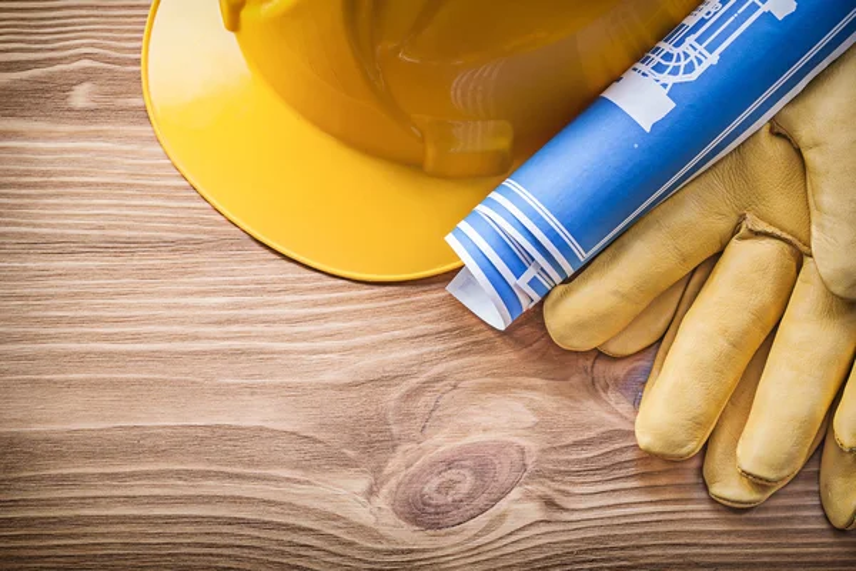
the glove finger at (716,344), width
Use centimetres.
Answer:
It measures about 2.6 cm.
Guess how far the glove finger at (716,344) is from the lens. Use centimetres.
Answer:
40.2 cm from the camera.
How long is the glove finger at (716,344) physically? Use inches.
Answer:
around 3.3 in
